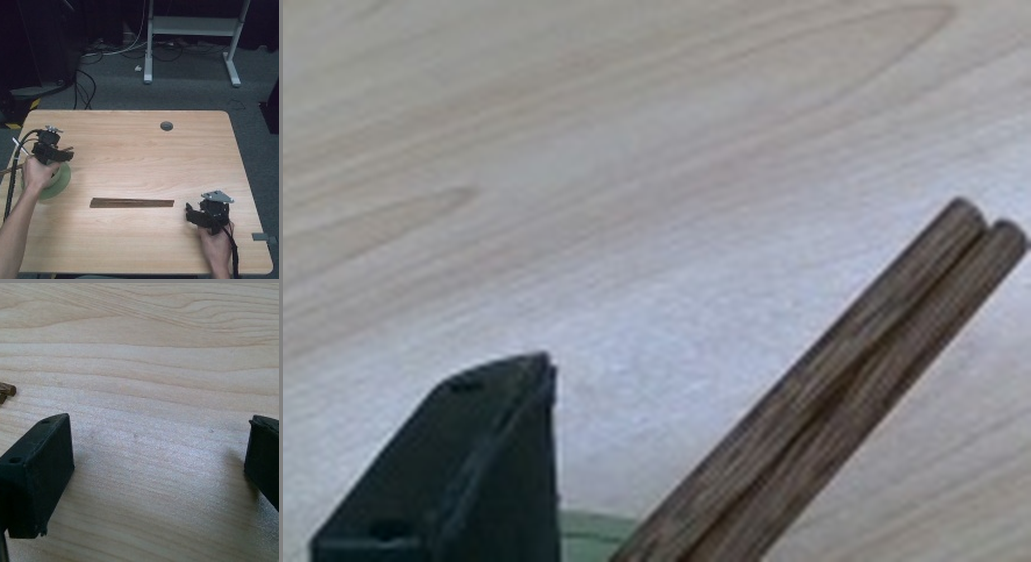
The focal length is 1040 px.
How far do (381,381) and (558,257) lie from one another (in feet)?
0.125

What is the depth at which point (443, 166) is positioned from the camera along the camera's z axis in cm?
20.1

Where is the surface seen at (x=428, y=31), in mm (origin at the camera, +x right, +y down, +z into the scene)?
(-44, -49, 214)

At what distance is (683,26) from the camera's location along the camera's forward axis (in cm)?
20.8

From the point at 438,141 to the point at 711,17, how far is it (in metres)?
0.058

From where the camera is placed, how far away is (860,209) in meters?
0.189

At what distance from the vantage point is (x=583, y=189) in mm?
196

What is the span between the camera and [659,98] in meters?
0.202

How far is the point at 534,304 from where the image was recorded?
0.618ft

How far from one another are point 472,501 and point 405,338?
0.116 meters

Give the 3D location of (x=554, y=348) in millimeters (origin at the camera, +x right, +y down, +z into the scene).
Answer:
(-18, 12, 185)

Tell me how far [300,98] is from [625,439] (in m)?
0.095

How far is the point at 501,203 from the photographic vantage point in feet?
0.646

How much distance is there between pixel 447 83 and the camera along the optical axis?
20.8cm

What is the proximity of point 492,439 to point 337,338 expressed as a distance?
0.372 ft

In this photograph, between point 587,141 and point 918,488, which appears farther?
point 587,141

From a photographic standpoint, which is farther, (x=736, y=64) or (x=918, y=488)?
(x=736, y=64)

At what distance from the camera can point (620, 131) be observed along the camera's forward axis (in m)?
0.200

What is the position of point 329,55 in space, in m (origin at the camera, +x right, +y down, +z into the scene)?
(-0.064, -0.044, 0.214)

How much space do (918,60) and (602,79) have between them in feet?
0.199
